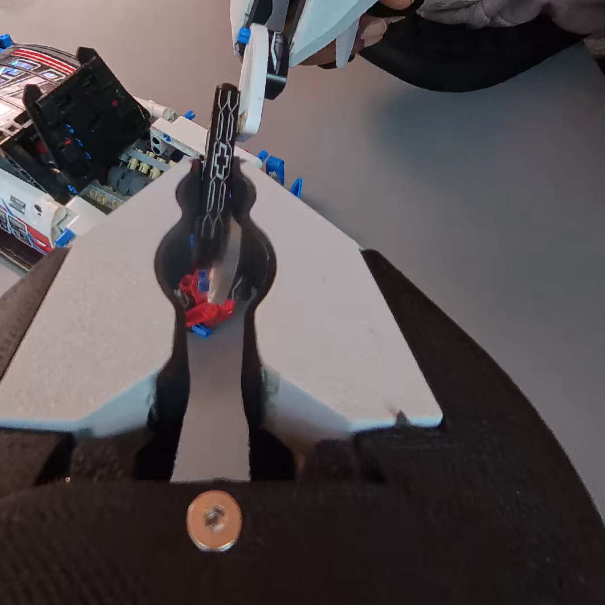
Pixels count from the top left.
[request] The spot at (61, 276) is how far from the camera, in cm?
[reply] Approx. 8.2 cm.
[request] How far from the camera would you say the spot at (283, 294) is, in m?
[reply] Approx. 0.087 m.
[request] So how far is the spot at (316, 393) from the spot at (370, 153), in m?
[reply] Approx. 0.235 m.
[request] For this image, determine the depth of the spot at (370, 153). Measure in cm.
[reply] Approx. 28.0 cm.
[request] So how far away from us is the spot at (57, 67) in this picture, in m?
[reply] Approx. 0.211 m.
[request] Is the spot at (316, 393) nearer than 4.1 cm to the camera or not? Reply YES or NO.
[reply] NO.
